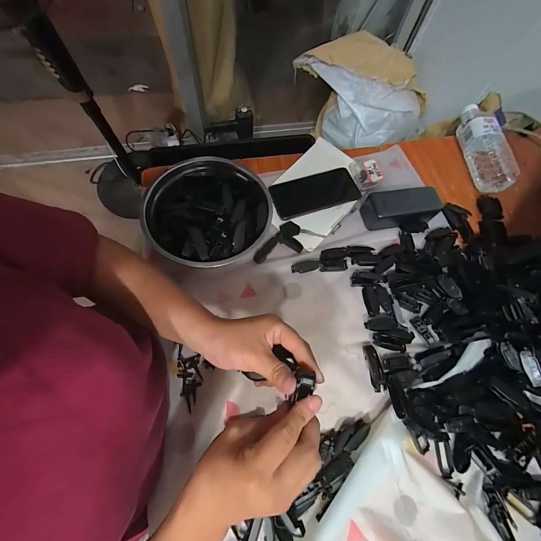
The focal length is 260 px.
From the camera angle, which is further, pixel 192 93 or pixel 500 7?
pixel 192 93

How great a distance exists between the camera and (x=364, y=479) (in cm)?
33.0

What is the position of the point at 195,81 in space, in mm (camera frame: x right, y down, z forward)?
(-348, -875, 1217)

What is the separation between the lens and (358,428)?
1.177ft

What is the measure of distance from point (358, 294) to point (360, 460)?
0.233 meters

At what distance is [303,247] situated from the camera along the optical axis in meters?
0.468

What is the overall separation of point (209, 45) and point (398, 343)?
132.0cm

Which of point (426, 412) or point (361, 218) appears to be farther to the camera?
point (361, 218)

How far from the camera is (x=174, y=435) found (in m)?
0.343

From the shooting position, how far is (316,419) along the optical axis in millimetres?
235

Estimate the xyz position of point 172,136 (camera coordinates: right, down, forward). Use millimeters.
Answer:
(-452, -618, 1210)

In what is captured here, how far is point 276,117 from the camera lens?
126.1 cm

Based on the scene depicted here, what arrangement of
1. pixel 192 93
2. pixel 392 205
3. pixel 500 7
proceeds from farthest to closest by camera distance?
pixel 192 93
pixel 500 7
pixel 392 205

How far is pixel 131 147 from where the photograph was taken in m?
1.221

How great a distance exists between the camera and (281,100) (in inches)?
46.21

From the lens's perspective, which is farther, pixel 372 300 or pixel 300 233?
pixel 300 233

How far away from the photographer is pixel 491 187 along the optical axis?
0.522m

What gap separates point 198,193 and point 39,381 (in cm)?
33.2

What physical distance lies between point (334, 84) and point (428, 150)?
594 millimetres

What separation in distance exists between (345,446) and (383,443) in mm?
48

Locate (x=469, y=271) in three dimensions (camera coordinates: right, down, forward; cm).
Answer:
(34.0, 0.1, 44.7)

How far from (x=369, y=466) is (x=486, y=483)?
162 mm

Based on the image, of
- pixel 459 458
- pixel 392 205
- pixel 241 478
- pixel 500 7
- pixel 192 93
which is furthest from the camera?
pixel 192 93
